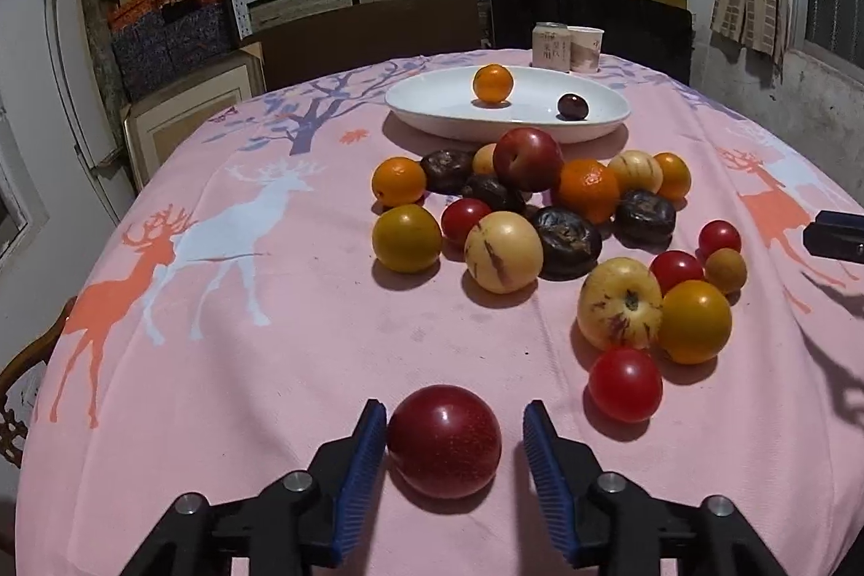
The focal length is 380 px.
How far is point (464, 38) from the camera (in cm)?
115.2
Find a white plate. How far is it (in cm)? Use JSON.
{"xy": [436, 102], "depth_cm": 38.2}
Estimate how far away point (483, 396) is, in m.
0.152
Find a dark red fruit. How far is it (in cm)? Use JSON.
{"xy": [443, 433], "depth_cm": 10.8}
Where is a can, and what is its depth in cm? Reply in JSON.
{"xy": [549, 39], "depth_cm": 47.3}
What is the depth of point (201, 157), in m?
0.375
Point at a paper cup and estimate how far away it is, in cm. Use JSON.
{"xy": [587, 41], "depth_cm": 48.5}
